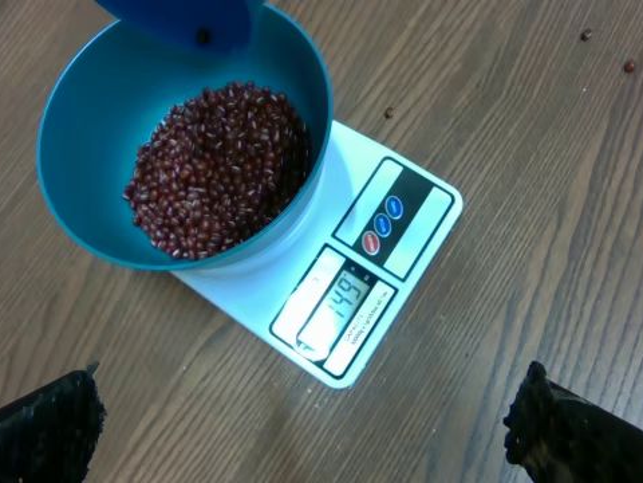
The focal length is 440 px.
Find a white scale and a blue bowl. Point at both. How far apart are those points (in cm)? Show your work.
White scale: pixel (316, 293), depth: about 27.8 cm
Blue bowl: pixel (131, 75), depth: about 28.1 cm
Gap in the image plane: about 18.5 cm
Depth gap = 28.1 - 27.8 = 0.3 cm
Distance = sqrt(gap in the image plane^2 + depth gap^2) = sqrt(18.5^2 + 0.3^2) = 18.5 cm
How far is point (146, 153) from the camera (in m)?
0.29
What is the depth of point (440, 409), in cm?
26.5
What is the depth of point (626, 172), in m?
0.29
